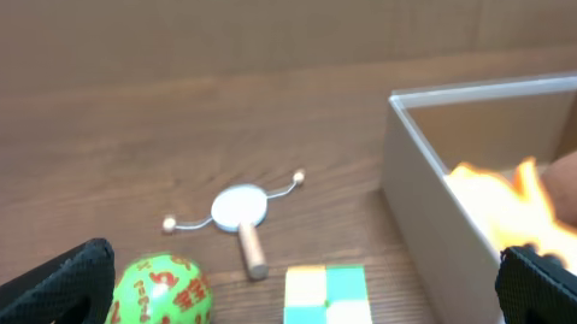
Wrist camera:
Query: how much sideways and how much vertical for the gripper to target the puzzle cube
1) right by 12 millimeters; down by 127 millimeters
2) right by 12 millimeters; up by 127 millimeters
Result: 1) right by 12 millimeters; down by 127 millimeters
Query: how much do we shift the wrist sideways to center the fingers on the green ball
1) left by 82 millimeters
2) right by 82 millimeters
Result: 1) left by 82 millimeters
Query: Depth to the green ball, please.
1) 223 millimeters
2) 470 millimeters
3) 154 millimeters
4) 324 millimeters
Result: 1) 223 millimeters
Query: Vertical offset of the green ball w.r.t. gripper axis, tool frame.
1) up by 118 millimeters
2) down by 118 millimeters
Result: 2) down by 118 millimeters
